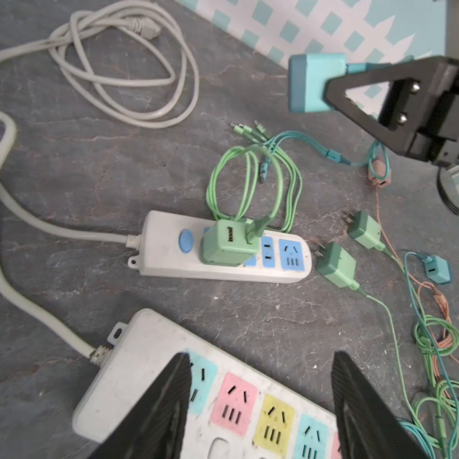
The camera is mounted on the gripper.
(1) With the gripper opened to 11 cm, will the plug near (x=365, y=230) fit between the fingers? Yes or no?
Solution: yes
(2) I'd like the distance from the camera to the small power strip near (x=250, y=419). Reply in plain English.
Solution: Maybe 21.2 cm.
